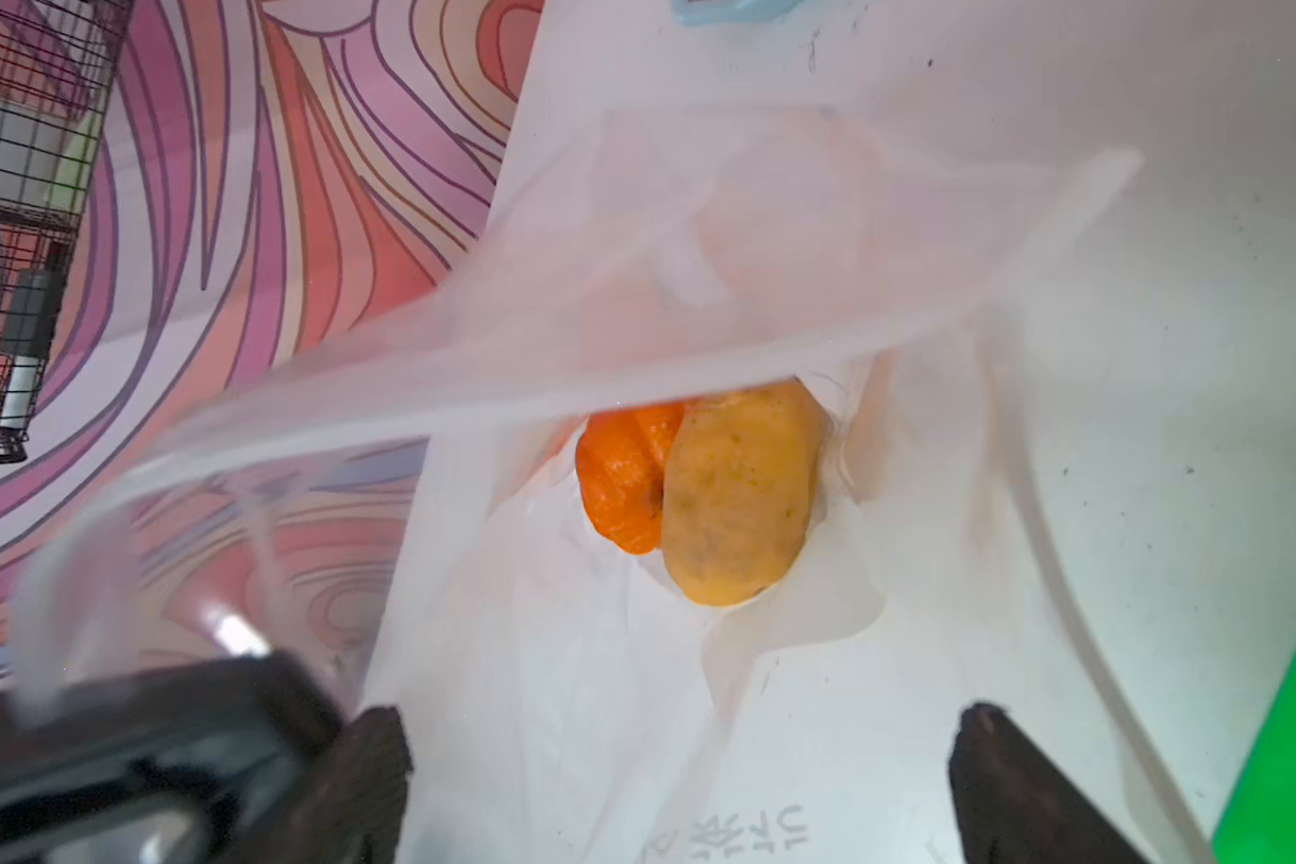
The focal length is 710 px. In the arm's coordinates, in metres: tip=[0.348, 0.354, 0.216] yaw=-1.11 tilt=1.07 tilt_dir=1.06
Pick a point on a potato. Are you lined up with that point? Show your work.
Potato: pixel (742, 460)
Going straight down, the gripper lands at: (1119, 656)
Offset right in the picture ≈ -0.099 m
Offset up in the picture ≈ 0.065 m
Picture right, in the arm's axes = (cos(yaw), sin(yaw)) = (cos(-1.11), sin(-1.11)) = (0.445, -0.896)
Picture up, in the arm's axes = (-sin(yaw), cos(yaw)) = (0.896, 0.445)
Move = offset right · picture right + offset up · picture up = -0.099 · (0.445, -0.896) + 0.065 · (0.896, 0.445) = (0.014, 0.118) m
Goal = tip + move = (0.348, 0.354) + (0.014, 0.118) = (0.362, 0.472) m
Distance to move = √(0.014² + 0.118²) = 0.119 m
Lined up (within 0.02 m)? 0.119 ≥ 0.02, so no
